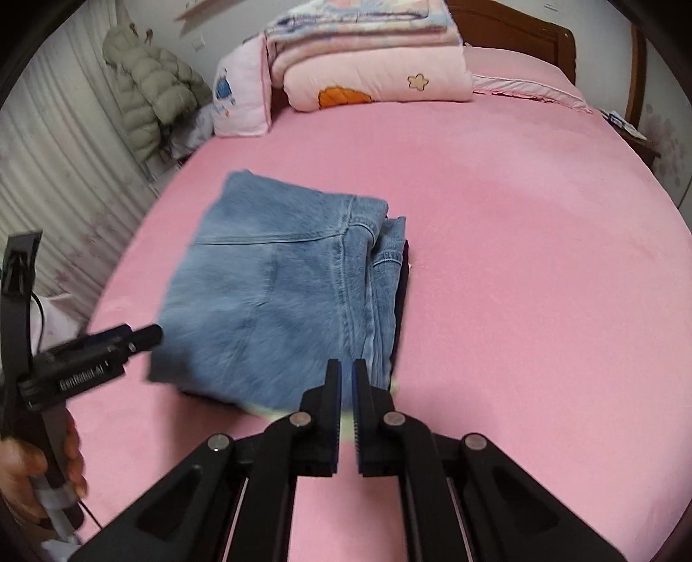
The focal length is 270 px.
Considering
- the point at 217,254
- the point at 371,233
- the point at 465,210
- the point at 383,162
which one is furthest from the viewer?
the point at 383,162

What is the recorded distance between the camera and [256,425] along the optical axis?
28.7cm

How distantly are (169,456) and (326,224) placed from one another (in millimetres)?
403

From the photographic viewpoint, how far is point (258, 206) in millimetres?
330

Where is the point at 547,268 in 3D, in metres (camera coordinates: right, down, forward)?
(0.295, -0.044, 0.310)

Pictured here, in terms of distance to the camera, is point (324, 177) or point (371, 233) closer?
point (371, 233)

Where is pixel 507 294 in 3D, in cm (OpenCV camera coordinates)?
(21.2, -0.5, 30.6)

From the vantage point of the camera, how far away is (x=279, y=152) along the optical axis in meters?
0.649

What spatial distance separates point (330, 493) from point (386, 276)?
244 millimetres

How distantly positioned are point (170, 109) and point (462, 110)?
1.321m

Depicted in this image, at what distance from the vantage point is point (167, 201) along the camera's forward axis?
0.691 m

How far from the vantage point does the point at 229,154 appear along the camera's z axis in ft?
2.434

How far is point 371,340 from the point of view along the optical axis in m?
0.232

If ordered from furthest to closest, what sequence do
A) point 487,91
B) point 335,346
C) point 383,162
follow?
1. point 487,91
2. point 383,162
3. point 335,346

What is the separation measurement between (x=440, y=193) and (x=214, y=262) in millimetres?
383

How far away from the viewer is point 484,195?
1.330 ft

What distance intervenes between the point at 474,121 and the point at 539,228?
0.451 meters

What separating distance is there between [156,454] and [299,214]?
0.425 metres

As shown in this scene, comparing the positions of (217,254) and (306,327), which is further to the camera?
(217,254)

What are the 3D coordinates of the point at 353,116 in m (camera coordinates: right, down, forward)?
(0.016, -0.565, 0.683)

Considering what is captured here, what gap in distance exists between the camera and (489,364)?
0.883ft

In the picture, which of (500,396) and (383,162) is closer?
(500,396)

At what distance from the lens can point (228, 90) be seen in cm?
65.5
